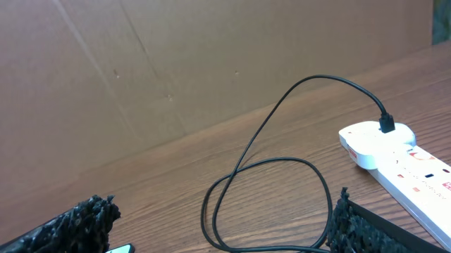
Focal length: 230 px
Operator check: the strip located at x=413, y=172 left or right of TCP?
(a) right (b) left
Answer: a
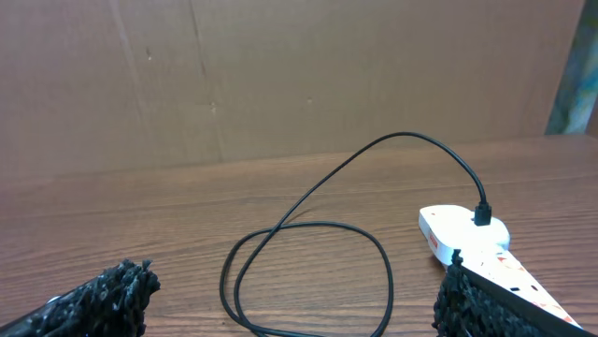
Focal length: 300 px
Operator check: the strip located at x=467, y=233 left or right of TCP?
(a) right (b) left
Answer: a
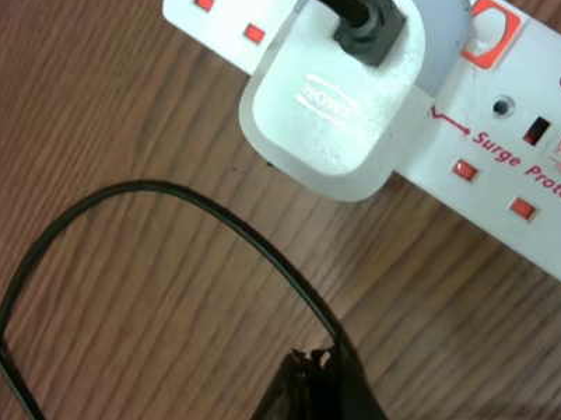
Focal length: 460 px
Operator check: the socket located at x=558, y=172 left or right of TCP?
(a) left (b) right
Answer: b
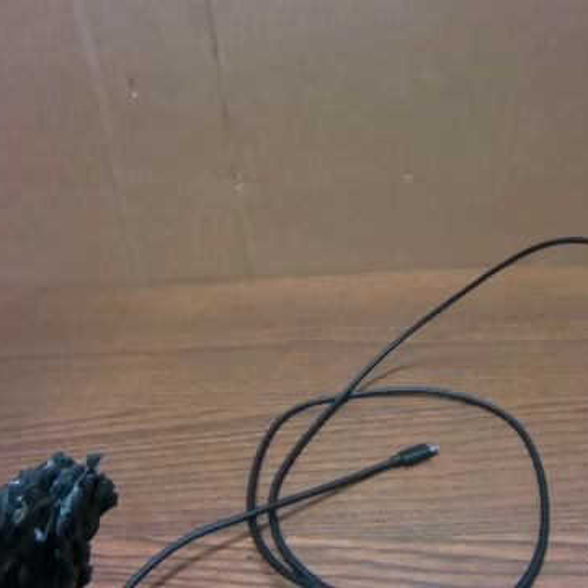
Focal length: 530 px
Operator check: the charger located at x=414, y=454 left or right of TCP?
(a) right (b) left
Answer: a
